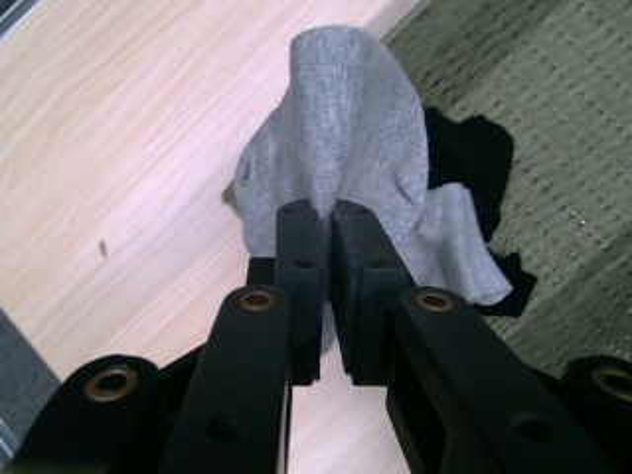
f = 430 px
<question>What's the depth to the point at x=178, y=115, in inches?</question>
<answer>15.1in</answer>
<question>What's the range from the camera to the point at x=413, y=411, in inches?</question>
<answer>3.0in</answer>
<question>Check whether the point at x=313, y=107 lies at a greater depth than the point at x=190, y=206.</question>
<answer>no</answer>
